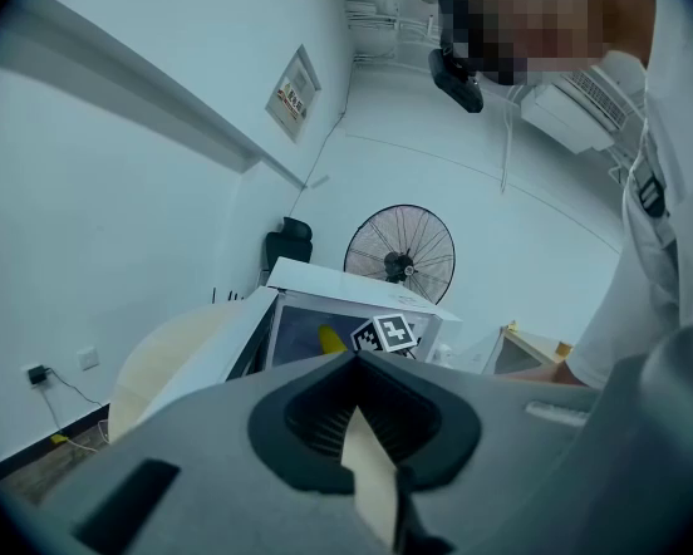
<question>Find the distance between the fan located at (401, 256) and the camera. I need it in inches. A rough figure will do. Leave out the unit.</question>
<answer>46</answer>
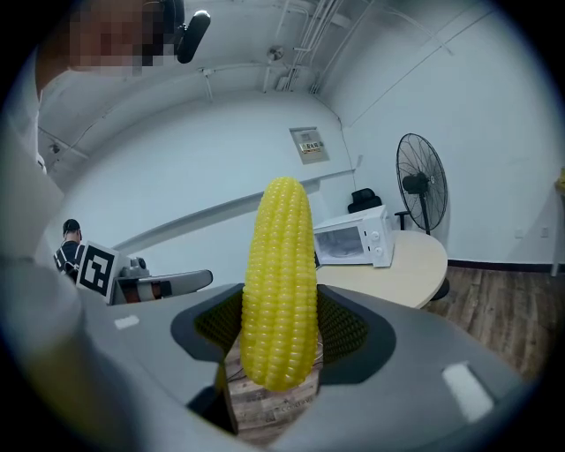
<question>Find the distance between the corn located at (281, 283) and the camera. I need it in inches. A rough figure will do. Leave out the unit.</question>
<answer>3</answer>
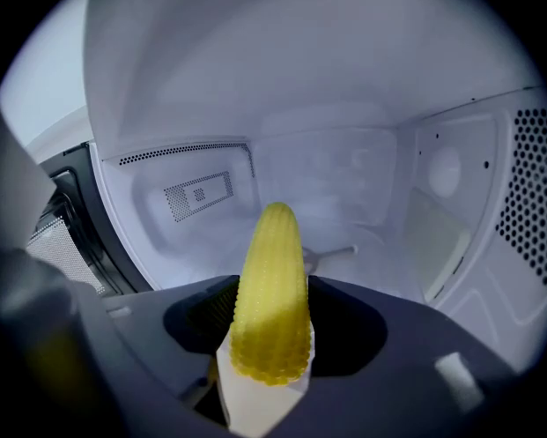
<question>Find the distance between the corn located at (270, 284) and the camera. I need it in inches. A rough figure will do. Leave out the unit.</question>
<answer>3</answer>
